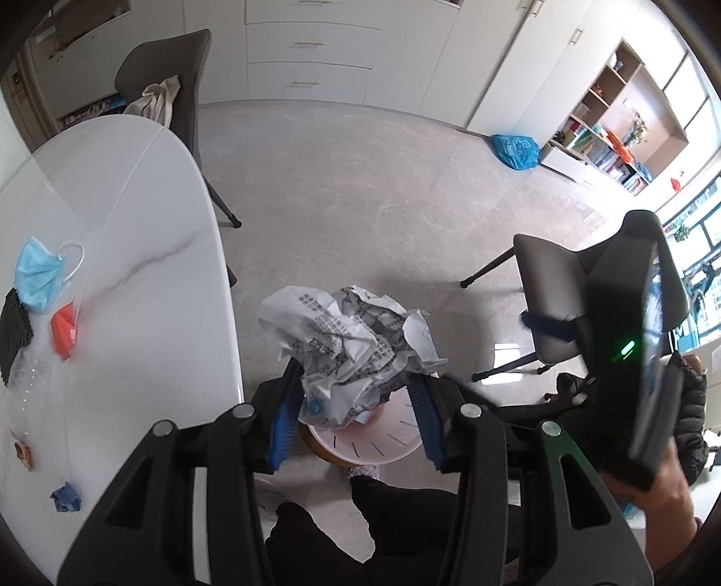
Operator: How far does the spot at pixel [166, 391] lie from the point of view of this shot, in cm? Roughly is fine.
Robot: Close to 21 cm.
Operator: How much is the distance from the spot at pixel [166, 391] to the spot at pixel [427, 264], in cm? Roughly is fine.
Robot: The distance is about 115 cm.
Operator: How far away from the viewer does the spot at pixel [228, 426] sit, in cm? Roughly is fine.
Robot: I'd say 7 cm.
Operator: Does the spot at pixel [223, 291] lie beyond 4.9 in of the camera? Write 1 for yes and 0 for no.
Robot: 1
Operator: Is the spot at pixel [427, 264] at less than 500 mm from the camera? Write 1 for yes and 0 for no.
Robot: 0
